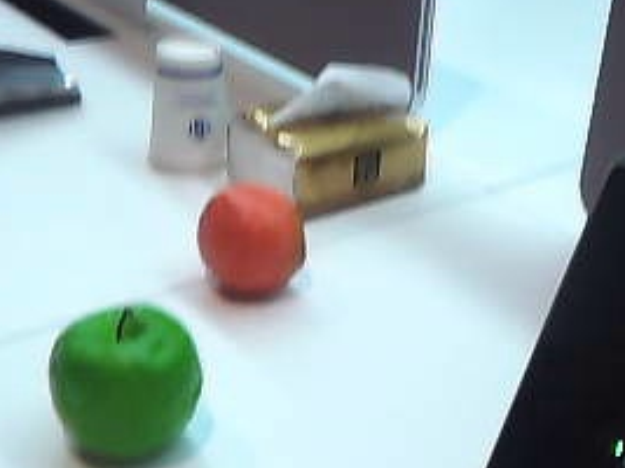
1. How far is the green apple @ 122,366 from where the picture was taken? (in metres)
0.539 metres
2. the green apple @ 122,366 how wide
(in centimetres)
7.8 centimetres
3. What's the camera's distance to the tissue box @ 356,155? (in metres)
0.839 metres
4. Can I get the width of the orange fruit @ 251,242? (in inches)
2.8 inches
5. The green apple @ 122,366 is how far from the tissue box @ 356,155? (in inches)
14.0 inches
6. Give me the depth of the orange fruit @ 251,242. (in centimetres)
69.5 centimetres
